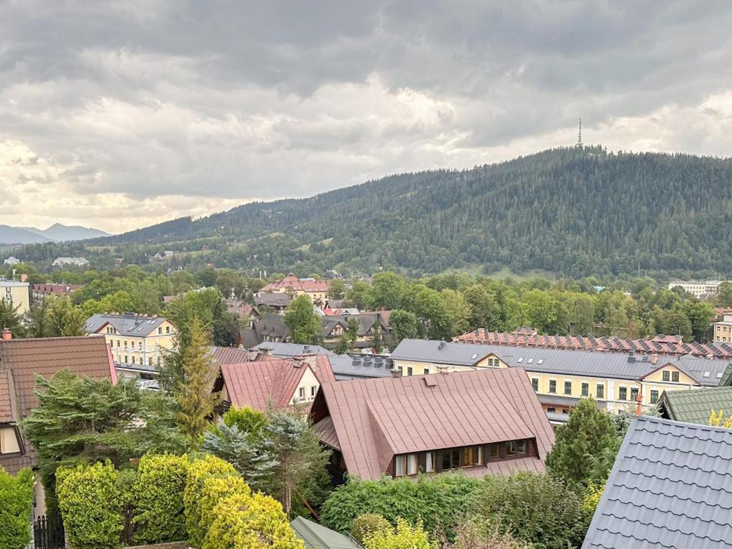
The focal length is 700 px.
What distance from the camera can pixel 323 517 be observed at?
68.3 ft

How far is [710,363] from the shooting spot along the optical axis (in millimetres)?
61811

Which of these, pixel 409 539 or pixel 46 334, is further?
pixel 46 334

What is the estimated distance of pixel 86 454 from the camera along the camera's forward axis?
19.9 metres

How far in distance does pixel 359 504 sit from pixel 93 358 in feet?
41.9

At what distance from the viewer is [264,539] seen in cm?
1374

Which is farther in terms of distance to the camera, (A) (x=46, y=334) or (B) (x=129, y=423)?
(A) (x=46, y=334)

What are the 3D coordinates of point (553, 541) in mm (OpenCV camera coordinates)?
(3836, 5502, 14221)

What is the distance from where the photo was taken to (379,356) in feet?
243

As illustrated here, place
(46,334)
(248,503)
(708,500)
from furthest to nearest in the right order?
(46,334)
(248,503)
(708,500)

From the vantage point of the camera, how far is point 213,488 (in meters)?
16.3

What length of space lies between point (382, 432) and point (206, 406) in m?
11.0

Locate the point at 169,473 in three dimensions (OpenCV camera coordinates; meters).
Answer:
(-5.34, 5.41, 18.42)

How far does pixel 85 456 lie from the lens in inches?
781

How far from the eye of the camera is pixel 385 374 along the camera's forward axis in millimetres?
66935

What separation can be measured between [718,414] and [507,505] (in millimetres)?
6844

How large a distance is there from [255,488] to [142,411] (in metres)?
4.27

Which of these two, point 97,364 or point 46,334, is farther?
point 46,334

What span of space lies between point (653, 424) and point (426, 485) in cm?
1099

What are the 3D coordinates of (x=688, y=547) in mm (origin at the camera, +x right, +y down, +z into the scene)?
(4267, 3627, 9284)

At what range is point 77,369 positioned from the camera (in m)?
25.8

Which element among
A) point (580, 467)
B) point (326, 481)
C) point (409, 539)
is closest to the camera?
point (409, 539)

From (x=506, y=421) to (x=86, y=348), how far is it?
1643 cm
